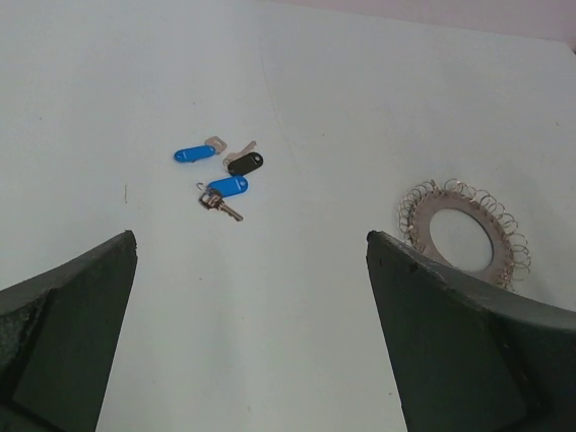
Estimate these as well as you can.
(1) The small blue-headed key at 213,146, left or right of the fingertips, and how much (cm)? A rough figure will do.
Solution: Left: 5 centimeters
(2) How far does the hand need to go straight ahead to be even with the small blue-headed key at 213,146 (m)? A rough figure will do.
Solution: Approximately 0.26 meters
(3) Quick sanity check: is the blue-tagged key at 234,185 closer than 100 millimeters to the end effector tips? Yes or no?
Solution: No
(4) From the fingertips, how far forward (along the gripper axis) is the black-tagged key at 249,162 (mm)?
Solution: Approximately 251 millimeters
